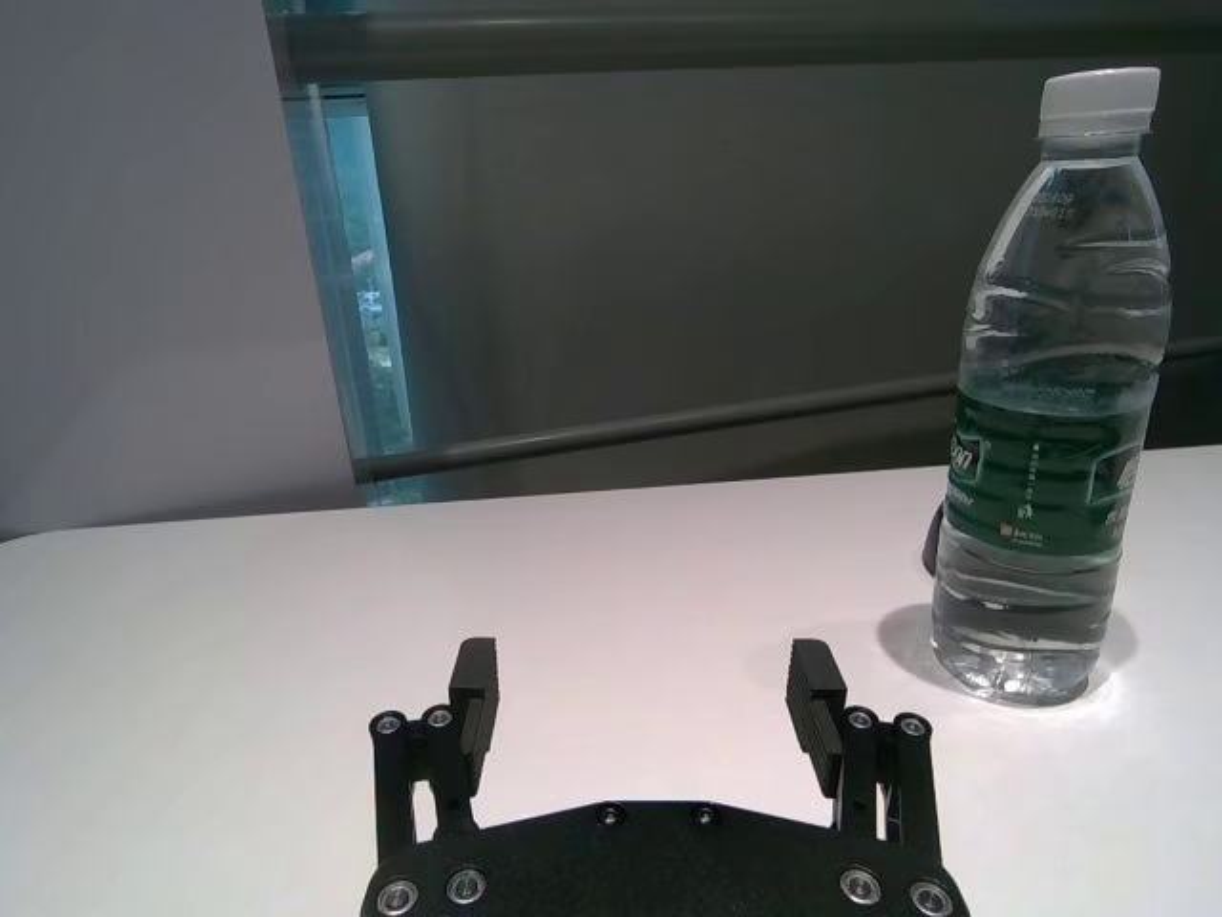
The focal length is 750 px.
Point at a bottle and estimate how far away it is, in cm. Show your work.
Location: (1066, 323)
Opposite edges: (989, 698), (1120, 70)
Size in the image = √((1120 - 989)² + (698 - 70)²) = 642 px
Physical size ≈ 22.0 cm
Depth = focal length · physical size / size in the image = 750 · 22.0 / 642 = 25.7 cm
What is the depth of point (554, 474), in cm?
97.9
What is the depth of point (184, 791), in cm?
27.6
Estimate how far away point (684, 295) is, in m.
0.927
